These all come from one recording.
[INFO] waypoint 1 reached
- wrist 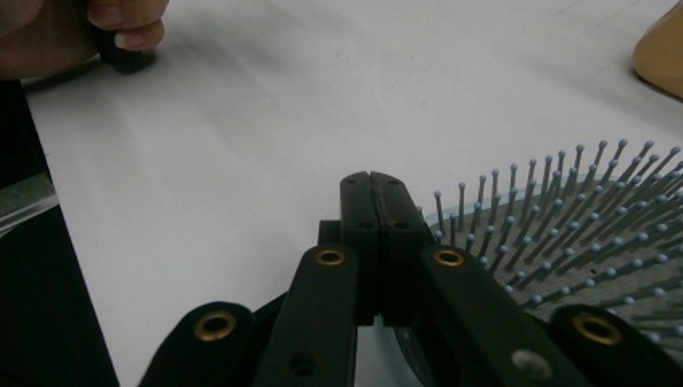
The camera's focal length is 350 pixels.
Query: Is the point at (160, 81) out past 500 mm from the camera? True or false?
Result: false
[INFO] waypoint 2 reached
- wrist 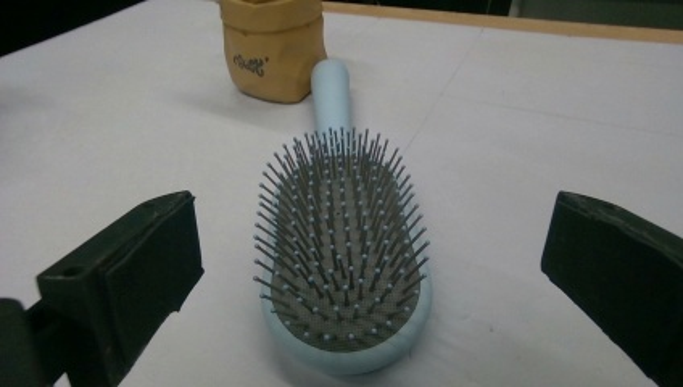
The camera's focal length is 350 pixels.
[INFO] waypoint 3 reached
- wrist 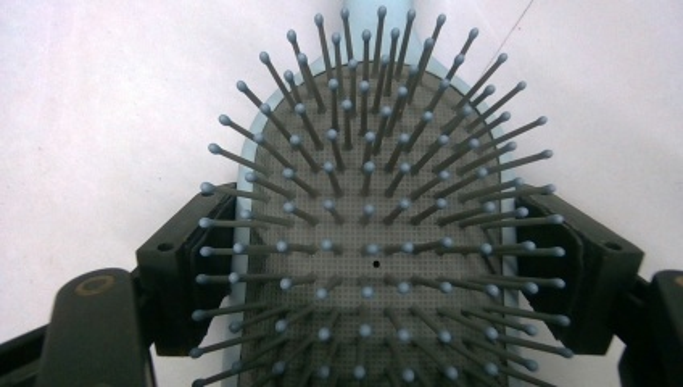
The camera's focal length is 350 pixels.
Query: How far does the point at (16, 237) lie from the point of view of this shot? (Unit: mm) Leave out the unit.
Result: 105
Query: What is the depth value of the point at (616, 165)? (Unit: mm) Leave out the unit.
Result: 104
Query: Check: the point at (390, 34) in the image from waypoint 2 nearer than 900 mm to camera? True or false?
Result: true
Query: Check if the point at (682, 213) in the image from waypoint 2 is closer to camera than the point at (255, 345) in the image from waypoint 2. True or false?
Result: false
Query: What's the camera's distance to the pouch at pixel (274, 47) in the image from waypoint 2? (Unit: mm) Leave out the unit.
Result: 250
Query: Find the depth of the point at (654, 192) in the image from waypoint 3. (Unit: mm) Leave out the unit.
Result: 102
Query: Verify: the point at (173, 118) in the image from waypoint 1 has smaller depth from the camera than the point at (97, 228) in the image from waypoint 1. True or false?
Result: false
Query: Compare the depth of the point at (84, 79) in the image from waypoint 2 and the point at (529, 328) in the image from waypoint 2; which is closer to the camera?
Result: point at (529, 328) in the image from waypoint 2
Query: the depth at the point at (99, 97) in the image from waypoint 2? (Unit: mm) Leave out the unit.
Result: 322
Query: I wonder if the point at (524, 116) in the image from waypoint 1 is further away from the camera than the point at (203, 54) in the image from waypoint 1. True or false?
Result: false
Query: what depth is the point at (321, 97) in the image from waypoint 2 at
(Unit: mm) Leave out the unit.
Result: 242
